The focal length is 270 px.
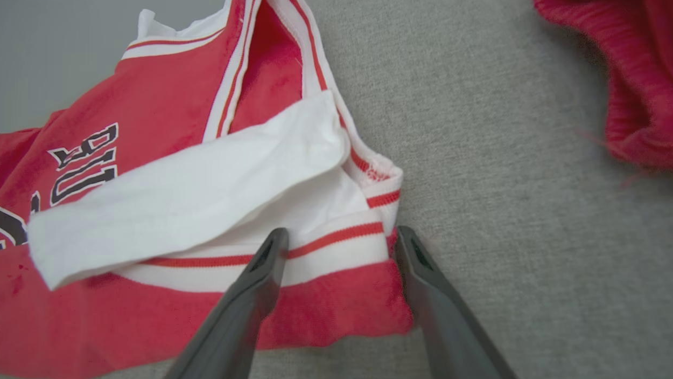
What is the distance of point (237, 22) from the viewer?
0.172m

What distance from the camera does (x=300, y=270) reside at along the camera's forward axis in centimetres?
9.2

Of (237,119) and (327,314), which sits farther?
(237,119)

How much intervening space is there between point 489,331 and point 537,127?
7.3 cm

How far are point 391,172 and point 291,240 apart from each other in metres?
0.044

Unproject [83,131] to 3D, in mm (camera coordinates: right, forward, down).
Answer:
(-190, 192, -44)

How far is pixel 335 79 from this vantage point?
141 millimetres

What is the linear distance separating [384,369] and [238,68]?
0.166 metres

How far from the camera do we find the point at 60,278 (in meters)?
0.097

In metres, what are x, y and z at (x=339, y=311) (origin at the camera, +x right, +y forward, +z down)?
(0.001, 0.081, 0.037)

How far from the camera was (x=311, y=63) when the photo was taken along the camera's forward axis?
0.137 metres

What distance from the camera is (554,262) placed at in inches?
3.07

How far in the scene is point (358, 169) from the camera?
0.100 meters

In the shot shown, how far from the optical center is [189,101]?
0.169 m

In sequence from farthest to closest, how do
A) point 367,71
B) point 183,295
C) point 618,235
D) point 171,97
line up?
point 171,97 → point 367,71 → point 183,295 → point 618,235

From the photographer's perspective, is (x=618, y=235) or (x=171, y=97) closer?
(x=618, y=235)

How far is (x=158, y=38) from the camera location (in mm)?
214

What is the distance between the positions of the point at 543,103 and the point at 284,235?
4.30 inches

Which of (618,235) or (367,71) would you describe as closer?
(618,235)

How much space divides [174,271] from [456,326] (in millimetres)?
103

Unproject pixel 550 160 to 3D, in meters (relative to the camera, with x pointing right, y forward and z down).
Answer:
(0.074, 0.089, -0.010)

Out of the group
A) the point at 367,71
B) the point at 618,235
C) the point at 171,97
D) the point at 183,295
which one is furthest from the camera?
the point at 171,97
